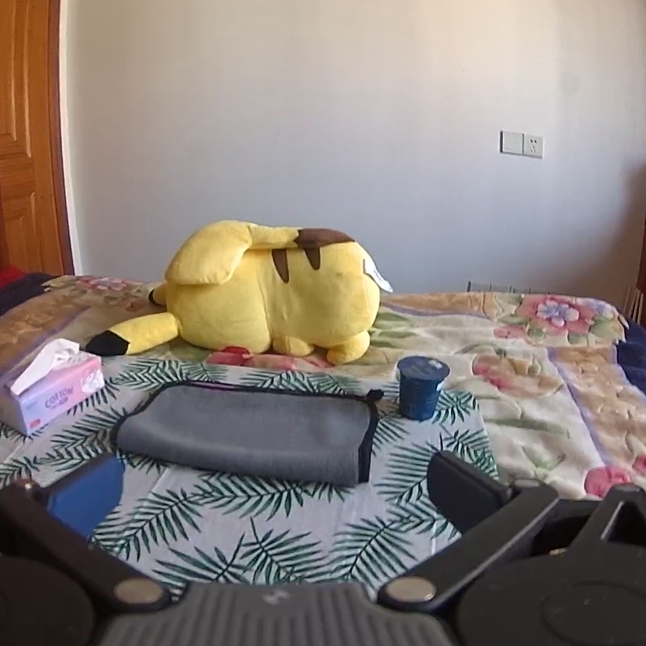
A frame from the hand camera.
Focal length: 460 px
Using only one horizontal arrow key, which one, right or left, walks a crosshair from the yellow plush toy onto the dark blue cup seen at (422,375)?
right
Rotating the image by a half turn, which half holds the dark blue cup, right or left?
left
